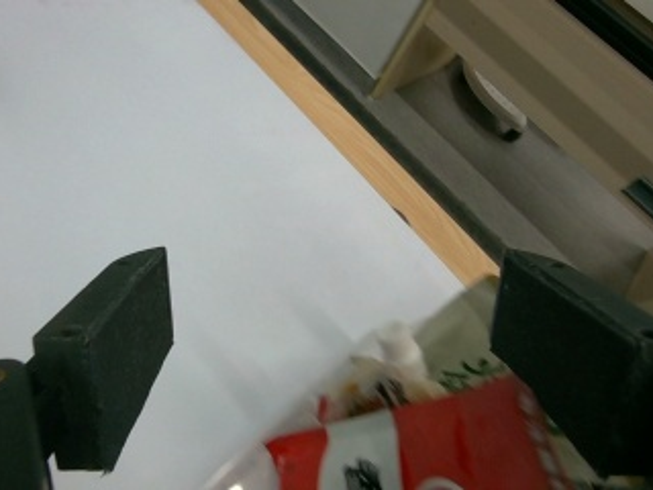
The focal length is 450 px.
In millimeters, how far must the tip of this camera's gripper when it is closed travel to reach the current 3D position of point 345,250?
336

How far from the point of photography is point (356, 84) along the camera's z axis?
1.66m

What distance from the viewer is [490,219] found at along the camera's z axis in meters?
1.56

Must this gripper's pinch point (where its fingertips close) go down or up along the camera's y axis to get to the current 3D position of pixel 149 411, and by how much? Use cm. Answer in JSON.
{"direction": "down", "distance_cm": 11.1}

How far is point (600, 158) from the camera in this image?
1.30 metres

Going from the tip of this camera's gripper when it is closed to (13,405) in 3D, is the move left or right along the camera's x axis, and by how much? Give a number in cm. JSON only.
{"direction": "left", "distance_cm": 4.1}

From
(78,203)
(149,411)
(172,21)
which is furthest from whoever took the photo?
(172,21)

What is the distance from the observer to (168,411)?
30.8 cm

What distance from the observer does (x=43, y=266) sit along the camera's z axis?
1.052 ft

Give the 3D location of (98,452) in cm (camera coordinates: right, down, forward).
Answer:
(-3.6, 3.2, 6.7)

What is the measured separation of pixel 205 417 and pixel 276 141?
11.69 inches

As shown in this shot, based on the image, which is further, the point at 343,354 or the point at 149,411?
the point at 343,354

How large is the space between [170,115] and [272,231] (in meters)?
0.17

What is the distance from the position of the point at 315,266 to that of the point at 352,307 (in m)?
0.05

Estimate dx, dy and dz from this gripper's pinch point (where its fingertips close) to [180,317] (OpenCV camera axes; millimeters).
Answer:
(-117, 51, 233)

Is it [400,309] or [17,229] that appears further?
[400,309]

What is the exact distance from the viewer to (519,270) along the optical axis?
91mm

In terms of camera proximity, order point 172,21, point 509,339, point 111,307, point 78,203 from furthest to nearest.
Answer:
point 172,21
point 78,203
point 509,339
point 111,307

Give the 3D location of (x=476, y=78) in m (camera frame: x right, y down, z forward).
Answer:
(0.598, -0.668, 1.821)

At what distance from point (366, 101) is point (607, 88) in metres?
0.74

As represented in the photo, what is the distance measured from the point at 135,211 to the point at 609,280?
1725mm

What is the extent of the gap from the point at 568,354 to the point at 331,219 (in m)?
0.39

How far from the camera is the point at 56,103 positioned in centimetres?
40.0

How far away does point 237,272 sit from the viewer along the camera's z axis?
1.269ft

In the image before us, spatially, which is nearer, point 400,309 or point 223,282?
point 223,282

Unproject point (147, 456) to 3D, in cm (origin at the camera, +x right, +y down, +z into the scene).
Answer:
(-12.0, 14.2, 28.9)

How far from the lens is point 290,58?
0.61 m
